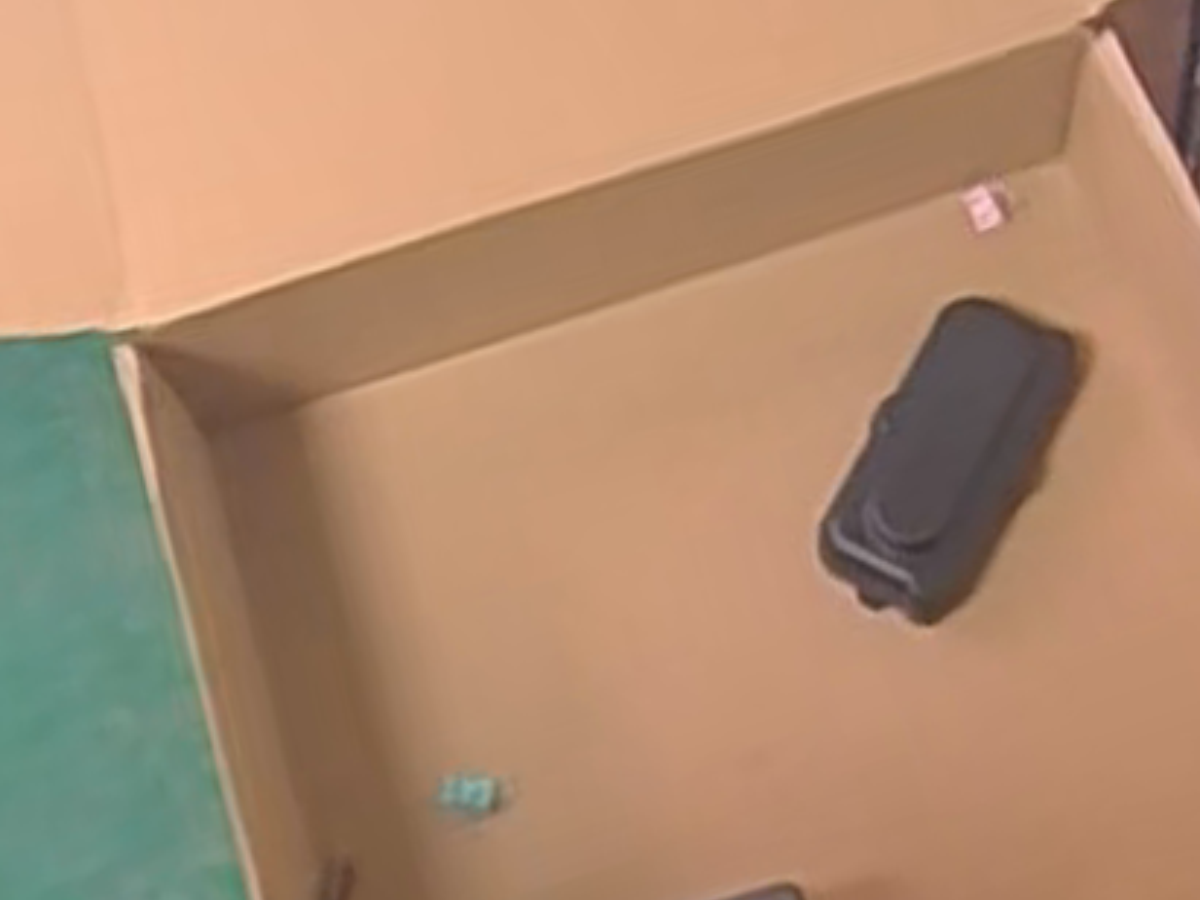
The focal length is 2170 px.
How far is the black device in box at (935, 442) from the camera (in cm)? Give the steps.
Edges: (1026, 310), (872, 611)
True size ≈ 11.2 cm
Size in the image = sqrt((1026 - 872)^2 + (611 - 310)^2) = 338 px
Distance = focal length * true size / size in the image = 2170 * 11.2 / 338 = 71.9 cm
